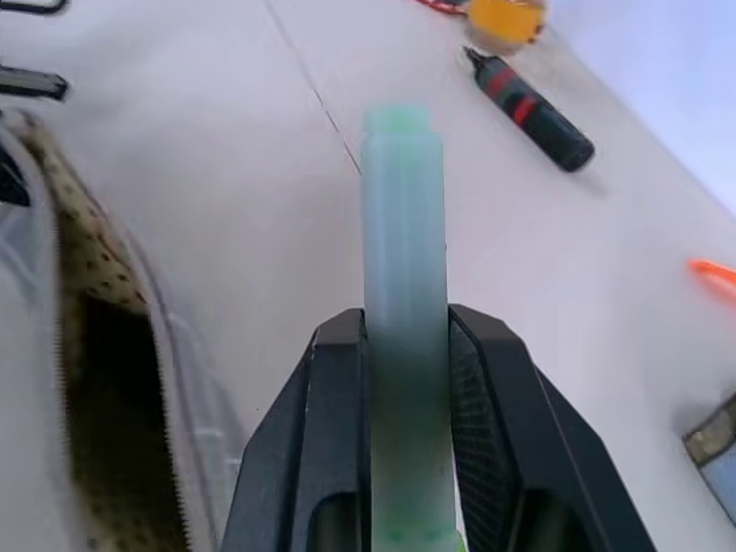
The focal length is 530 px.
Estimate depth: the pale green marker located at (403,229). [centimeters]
It's roughly 9 cm from the lens.
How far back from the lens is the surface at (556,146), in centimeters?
50 cm, roughly.
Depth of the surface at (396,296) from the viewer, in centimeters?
9 cm or so.
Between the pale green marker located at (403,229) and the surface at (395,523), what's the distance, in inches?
I'd say 2 in.
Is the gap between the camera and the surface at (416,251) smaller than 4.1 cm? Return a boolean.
false
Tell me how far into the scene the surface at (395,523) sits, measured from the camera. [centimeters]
Maybe 9 cm.
